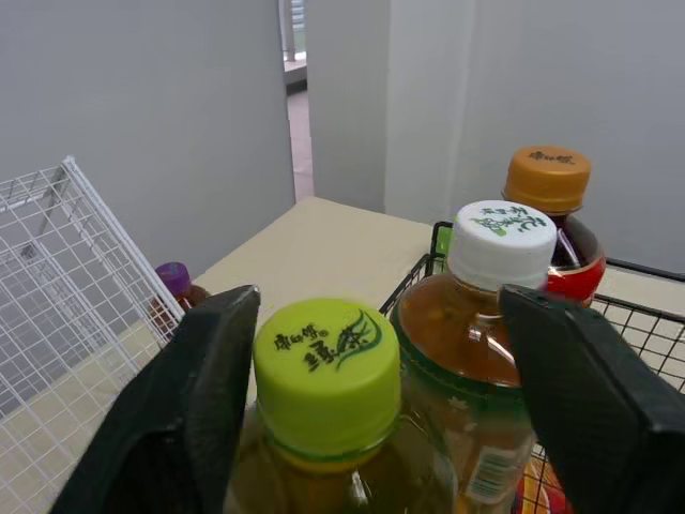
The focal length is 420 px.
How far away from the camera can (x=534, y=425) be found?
0.279 ft

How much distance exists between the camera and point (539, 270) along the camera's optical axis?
0.116 m

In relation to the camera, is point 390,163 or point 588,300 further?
point 390,163

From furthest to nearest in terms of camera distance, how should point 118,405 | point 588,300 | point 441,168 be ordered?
1. point 441,168
2. point 588,300
3. point 118,405

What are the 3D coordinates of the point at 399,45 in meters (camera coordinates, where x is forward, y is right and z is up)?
(0.735, 0.097, 0.373)

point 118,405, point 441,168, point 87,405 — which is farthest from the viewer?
point 441,168

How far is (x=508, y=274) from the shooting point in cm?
11.5

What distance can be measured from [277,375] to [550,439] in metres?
0.053

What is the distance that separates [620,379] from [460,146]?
1.029m

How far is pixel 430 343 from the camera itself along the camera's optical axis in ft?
0.434

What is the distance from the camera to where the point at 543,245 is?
11.1 centimetres

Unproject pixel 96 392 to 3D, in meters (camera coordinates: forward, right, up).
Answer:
(0.419, -0.249, -0.135)

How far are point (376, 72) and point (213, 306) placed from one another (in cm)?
76.2

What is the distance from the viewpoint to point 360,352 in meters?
0.078

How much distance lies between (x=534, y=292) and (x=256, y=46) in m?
0.765

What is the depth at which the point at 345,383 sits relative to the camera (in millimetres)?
72

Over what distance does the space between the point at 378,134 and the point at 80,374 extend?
626mm

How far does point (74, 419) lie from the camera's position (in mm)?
396

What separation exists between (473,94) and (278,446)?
990 mm

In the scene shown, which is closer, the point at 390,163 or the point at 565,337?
the point at 565,337

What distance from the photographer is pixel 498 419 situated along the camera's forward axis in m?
0.130

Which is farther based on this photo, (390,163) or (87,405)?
(390,163)

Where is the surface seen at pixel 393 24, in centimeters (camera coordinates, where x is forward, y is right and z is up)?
(69.9, 8.2, 39.1)
